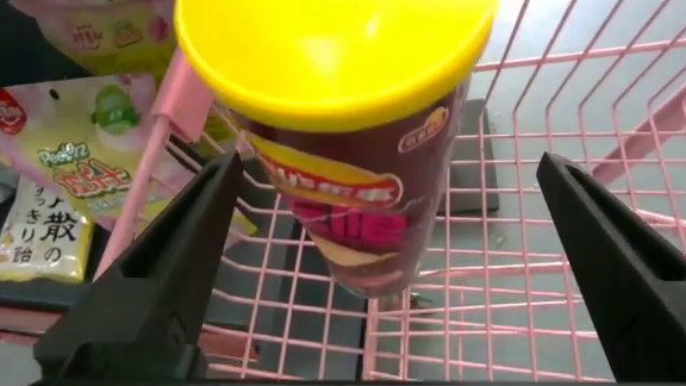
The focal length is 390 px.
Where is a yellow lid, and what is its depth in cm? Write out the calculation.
Position in the image: (329, 45)
Endpoints: (181, 47), (484, 47)
Span in pixels = 484 − 181 = 303 px
Real span ≈ 5.8 cm
Distance = focal length × real span ÷ span in pixels = 390 × 5.8 ÷ 303 = 7.5 cm
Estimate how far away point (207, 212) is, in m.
0.10
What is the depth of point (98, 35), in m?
0.33
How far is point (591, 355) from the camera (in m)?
0.72
